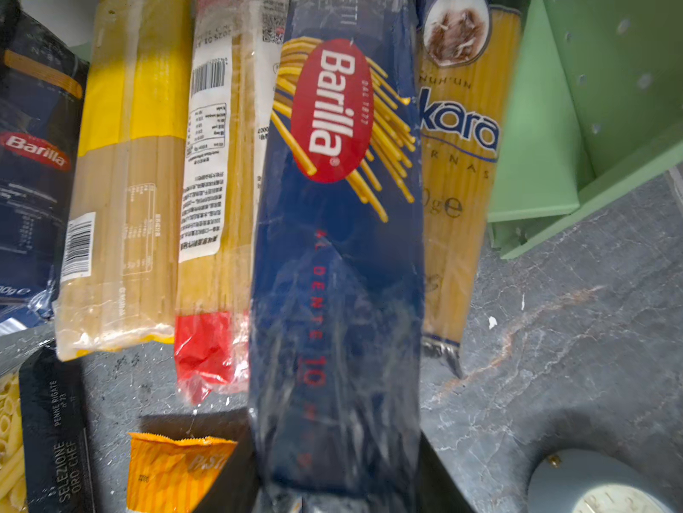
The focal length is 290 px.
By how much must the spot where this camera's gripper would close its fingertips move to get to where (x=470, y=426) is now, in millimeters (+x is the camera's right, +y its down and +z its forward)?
(116, 90, 159)

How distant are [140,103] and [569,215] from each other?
0.941 feet

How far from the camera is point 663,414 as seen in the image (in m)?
0.235

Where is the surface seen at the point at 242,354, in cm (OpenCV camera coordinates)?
(-5.0, 4.6, 14.3)

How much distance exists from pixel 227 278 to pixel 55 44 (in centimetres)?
22.9

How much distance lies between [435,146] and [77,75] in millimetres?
273

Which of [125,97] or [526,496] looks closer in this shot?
[125,97]

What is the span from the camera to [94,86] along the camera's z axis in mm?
210

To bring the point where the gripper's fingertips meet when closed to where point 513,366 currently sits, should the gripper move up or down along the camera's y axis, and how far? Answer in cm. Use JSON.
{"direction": "down", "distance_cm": 4.2}

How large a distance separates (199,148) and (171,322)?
9.7 centimetres

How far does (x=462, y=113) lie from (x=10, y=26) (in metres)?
0.295

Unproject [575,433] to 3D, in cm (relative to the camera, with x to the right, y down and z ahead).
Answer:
(19.5, 13.8, 24.1)

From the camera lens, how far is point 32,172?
0.581 feet

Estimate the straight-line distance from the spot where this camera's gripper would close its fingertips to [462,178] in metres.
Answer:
0.115

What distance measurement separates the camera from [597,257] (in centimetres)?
26.9

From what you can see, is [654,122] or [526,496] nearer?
[654,122]

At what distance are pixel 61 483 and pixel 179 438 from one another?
106 millimetres

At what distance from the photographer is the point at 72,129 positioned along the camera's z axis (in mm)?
205

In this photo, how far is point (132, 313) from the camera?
0.532 ft

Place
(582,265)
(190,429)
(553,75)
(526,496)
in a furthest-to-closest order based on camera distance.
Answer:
(190,429) → (582,265) → (526,496) → (553,75)

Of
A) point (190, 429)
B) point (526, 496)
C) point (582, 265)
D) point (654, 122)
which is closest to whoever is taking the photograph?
point (654, 122)

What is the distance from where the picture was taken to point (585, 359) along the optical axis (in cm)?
25.2

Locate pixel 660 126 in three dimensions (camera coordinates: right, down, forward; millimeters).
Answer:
(139, -53, 127)

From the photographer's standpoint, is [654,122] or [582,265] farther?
[582,265]

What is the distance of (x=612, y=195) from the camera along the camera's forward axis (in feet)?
0.488

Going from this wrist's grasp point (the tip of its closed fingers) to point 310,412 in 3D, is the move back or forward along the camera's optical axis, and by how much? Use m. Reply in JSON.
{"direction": "back", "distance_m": 0.037}

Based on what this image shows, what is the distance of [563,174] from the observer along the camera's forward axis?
0.166 metres
